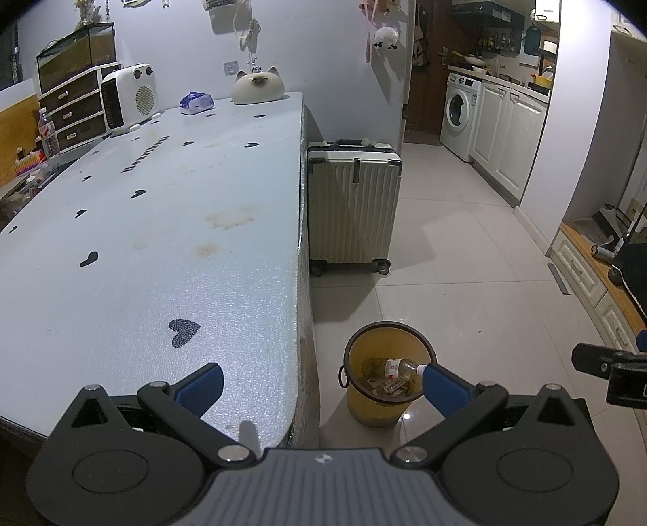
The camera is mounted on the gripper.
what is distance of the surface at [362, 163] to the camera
98 centimetres

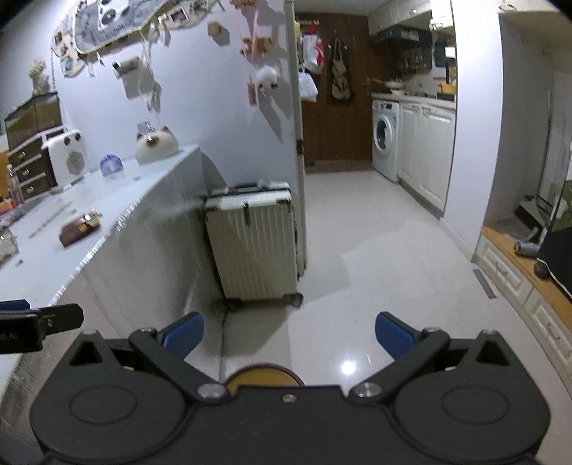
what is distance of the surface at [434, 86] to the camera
206 centimetres

